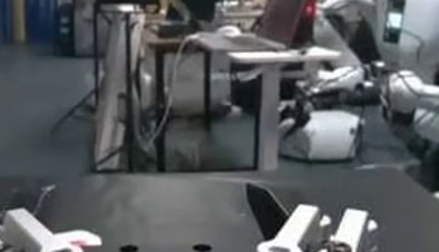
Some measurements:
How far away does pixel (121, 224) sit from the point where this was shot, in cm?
About 56.2 cm from the camera.
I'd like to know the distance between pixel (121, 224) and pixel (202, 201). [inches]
Close to 4.4 in.
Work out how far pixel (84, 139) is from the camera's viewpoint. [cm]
Pixel (84, 139) sits about 329.4 cm away.
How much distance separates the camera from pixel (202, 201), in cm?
62.7 cm or so.
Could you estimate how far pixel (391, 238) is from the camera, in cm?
About 57.7 cm from the camera.
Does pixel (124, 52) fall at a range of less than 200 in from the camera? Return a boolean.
True
